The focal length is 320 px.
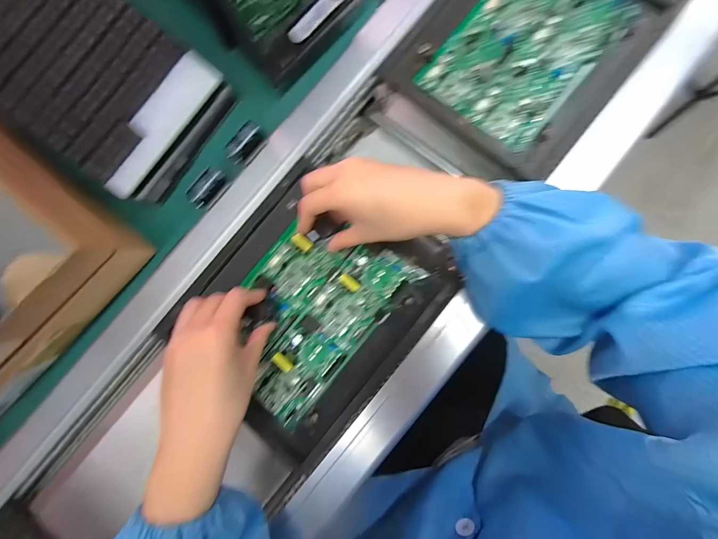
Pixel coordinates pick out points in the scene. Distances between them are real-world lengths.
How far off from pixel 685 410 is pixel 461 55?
0.403 m

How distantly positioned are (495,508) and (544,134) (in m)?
0.389

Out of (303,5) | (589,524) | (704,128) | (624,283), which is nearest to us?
(589,524)

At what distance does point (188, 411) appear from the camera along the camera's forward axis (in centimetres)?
24.1

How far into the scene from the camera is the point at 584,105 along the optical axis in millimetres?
362

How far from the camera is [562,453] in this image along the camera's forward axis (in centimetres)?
30.3

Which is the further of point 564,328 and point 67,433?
point 67,433

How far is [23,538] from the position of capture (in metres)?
0.355

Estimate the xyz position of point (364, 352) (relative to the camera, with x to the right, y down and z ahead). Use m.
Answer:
(0.006, 0.091, 0.351)

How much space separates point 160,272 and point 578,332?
448 mm

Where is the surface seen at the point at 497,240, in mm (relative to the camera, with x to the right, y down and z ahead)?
(110, -23, 252)

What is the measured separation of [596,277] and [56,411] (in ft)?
1.864

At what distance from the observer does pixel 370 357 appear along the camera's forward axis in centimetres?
35.1

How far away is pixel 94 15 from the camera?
0.318 m

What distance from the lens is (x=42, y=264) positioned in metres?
0.256

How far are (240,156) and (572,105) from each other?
382 mm

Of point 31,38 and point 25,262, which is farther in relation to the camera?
point 31,38

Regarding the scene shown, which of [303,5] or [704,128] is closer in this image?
[303,5]

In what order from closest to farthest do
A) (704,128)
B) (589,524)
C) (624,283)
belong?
(589,524)
(624,283)
(704,128)

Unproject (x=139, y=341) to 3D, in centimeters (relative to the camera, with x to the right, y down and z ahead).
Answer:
(-24.7, 8.1, 36.1)

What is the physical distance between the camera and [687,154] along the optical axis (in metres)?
1.081

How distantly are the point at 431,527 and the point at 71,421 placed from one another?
0.404 metres

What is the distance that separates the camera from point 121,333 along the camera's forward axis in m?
0.365
